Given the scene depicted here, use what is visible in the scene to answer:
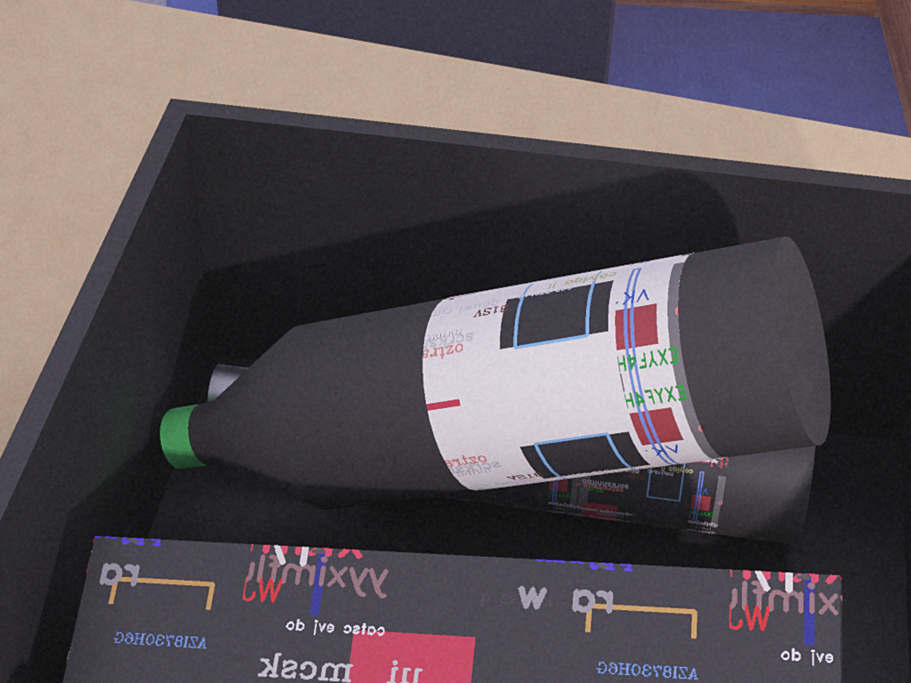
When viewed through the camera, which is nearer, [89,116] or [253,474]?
[253,474]

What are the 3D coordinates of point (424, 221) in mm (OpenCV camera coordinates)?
(-15, -60, 844)

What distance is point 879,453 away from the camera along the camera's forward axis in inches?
35.12

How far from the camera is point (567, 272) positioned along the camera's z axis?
2.797ft

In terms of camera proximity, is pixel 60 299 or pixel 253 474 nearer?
pixel 253 474

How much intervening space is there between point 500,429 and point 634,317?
7.6cm

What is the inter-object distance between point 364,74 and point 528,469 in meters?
0.485

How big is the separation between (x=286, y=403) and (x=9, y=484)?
0.140 meters

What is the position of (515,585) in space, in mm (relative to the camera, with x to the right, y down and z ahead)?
(23, 95, 655)

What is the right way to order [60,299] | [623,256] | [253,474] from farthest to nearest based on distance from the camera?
[60,299], [623,256], [253,474]

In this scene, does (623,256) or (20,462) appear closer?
(20,462)

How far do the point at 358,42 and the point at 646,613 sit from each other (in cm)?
62.1

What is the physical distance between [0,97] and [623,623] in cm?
65.2

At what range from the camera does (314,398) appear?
0.741 m

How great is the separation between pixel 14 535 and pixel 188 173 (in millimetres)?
245

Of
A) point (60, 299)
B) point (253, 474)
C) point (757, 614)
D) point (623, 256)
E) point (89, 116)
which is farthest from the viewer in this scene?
point (89, 116)

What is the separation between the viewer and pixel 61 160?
3.489 ft

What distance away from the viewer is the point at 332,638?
65.3 centimetres

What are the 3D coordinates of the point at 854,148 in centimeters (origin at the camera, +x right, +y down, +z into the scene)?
(25.8, -12.5, 108.4)

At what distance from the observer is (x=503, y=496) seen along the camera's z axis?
2.713 ft

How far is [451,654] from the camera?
0.644m

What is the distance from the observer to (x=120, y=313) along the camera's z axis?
0.755 metres

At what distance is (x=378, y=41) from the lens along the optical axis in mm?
2325
